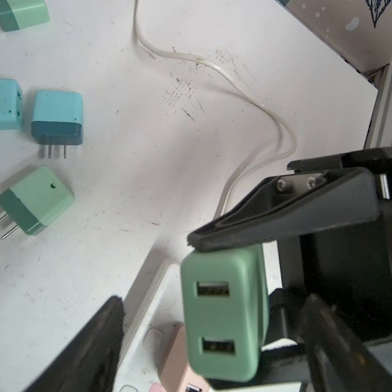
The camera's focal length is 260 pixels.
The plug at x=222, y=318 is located 0.6 centimeters from the end effector's fingertips.
